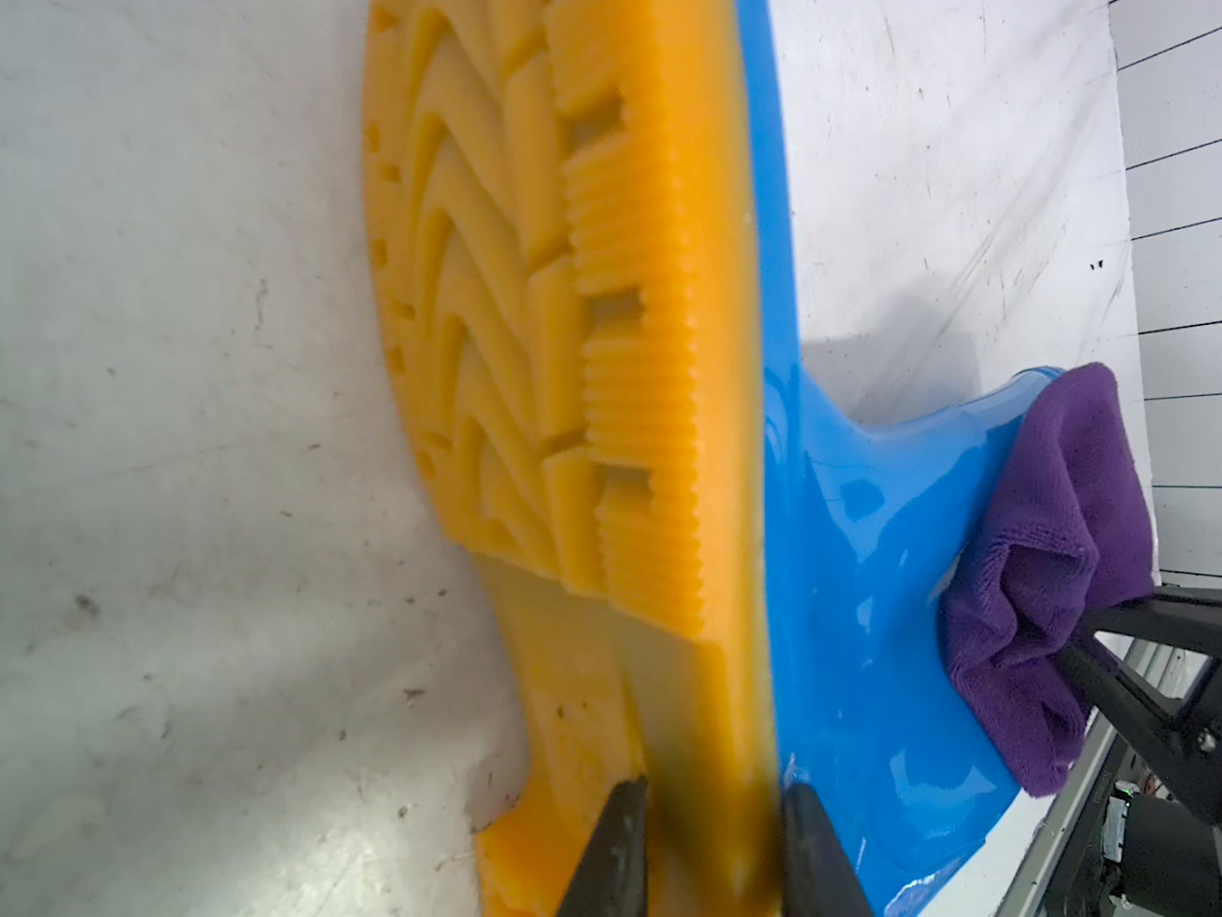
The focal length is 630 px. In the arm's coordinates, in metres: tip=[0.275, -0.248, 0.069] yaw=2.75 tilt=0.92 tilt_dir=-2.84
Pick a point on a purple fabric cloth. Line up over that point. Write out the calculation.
Purple fabric cloth: pixel (1057, 555)
Going straight down, the gripper lands at: (512, 719)
Error right in the picture ≈ 0.158 m
Error up in the picture ≈ 0.025 m
Picture right, in the arm's axes = (cos(yaw), sin(yaw)) = (cos(2.75), sin(2.75)) = (-0.924, 0.382)
Picture up, in the arm's axes = (-sin(yaw), cos(yaw)) = (-0.382, -0.924)
Move = error right · picture right + error up · picture up = 0.158 · (-0.924, 0.382) + 0.025 · (-0.382, -0.924) = (-0.156, 0.037) m
Target = tip + move = (0.275, -0.248) + (-0.156, 0.037) = (0.119, -0.211) m
Length of the move = √((-0.156)² + 0.037²) = 0.160 m
Lined up to begin with (within 0.02 m)? 0.160 ≥ 0.02, so no
